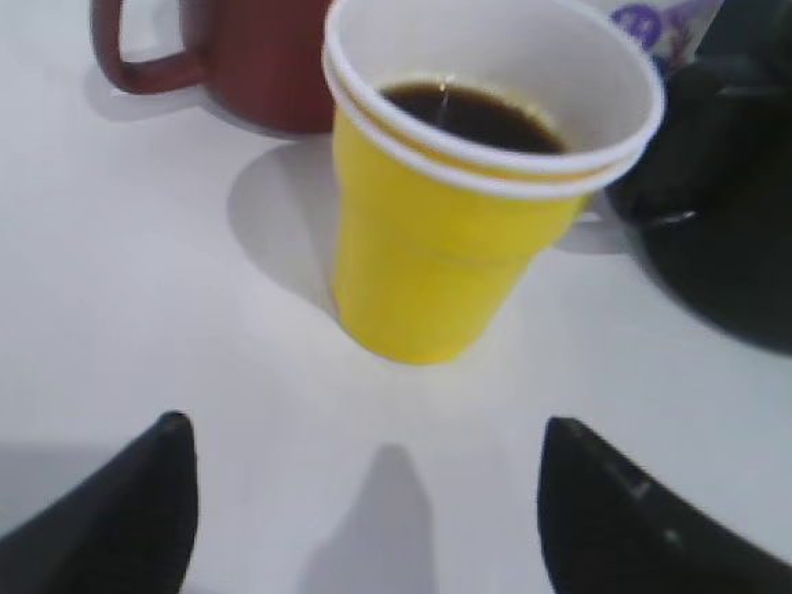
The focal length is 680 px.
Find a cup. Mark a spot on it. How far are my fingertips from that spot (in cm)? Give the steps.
Where the fingertips would meet: at (366, 485), depth ≈ 12.0 cm
Cup: at (434, 266), depth ≈ 15.4 cm
Forward = object depth − fingertip depth = 15.4 − 12.0 = 3.4 cm
Right of the fingertips ≈ 1.6 cm
Down from the fingertips ≈ -3.9 cm
Total distance = √(forward² + right² + down²) = √(3.4² + 1.6² + (-3.9)²) = 5.4 cm
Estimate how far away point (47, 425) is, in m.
0.164
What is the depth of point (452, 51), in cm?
17.6
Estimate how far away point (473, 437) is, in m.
0.178
